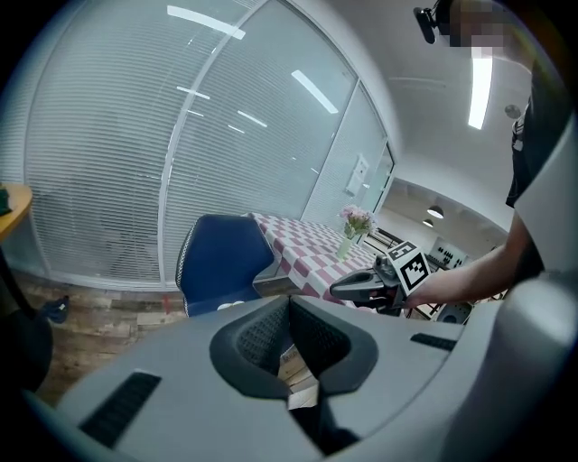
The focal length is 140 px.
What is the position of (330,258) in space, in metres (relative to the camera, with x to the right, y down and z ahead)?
(0.217, 0.171, 0.737)

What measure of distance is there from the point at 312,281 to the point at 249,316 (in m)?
0.475

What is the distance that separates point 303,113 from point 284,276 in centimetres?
170.5

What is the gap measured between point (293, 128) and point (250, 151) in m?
0.382

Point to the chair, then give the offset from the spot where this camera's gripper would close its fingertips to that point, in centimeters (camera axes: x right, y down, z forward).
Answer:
[222,263], offset (-30.8, 9.9, 43.8)

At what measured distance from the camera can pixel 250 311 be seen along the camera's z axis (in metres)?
0.073

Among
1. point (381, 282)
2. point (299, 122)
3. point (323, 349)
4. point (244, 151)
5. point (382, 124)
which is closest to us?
point (323, 349)

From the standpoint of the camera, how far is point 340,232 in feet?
6.566

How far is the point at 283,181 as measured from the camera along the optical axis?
1061 millimetres

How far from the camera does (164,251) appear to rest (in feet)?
2.356

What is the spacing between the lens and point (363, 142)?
143.7 cm

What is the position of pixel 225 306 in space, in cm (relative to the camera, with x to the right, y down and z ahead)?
(-30.8, 36.6, 54.8)

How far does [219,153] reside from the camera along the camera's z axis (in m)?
0.701

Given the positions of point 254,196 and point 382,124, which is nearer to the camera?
point 254,196

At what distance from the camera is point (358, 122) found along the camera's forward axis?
1.231 m

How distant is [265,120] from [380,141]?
1.928 m

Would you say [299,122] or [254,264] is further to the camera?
[299,122]

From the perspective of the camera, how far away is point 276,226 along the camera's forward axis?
902 millimetres
